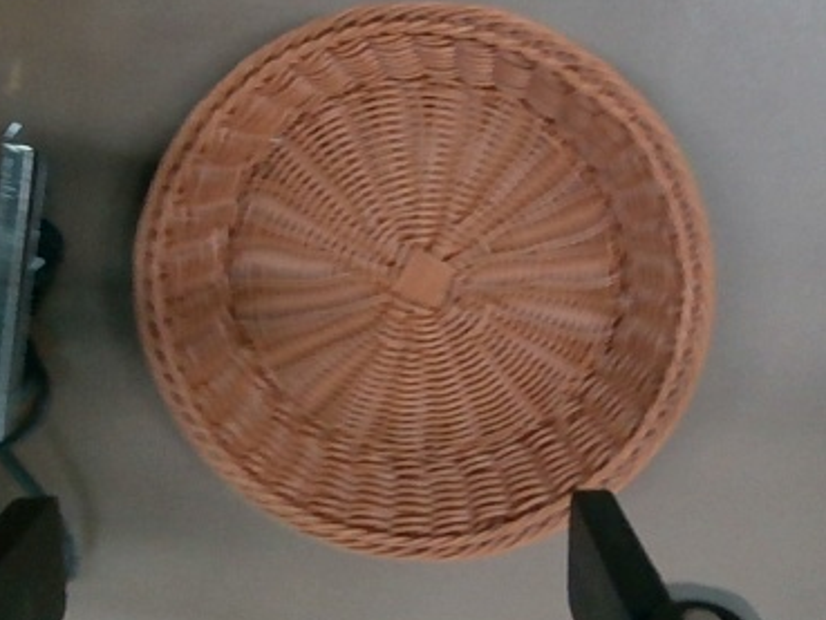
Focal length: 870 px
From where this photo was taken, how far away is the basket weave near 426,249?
47.3 centimeters
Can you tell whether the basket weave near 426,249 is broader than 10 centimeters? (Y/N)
Y
